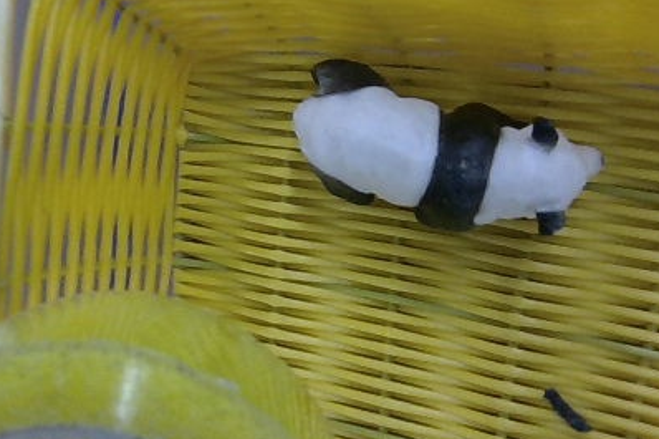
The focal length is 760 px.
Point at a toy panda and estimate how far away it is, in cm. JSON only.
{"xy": [471, 166], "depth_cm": 20.0}
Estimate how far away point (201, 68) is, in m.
0.265
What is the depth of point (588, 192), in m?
0.233
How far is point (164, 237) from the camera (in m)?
0.271
